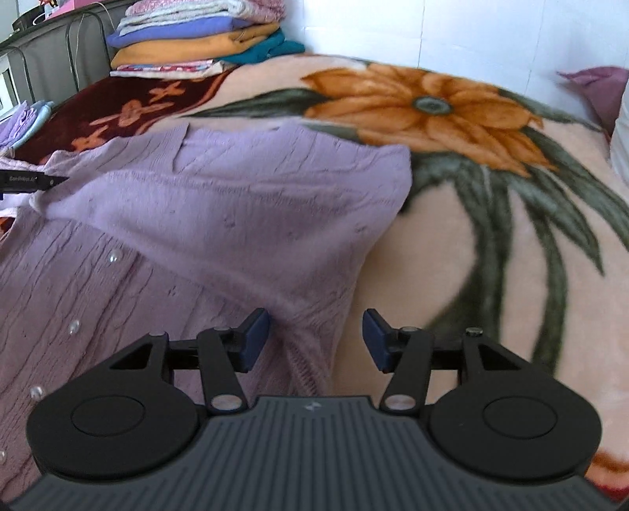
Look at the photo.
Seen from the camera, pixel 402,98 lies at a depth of 480 mm.
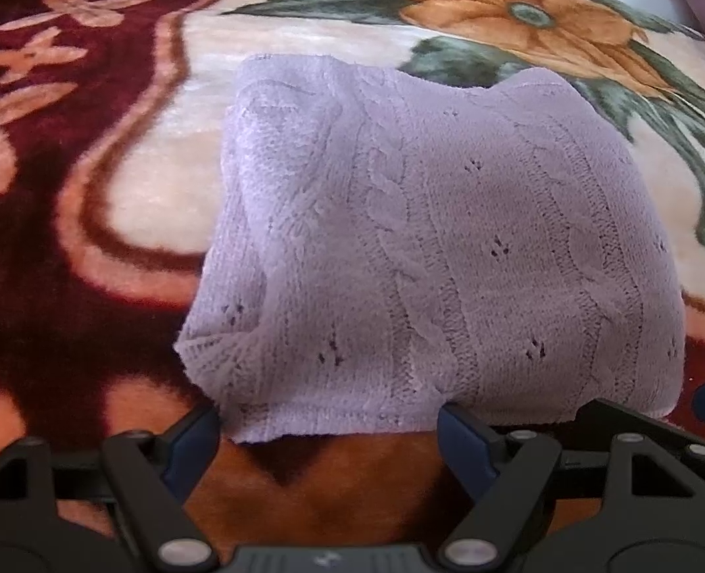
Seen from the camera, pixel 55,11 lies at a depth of 391 mm.
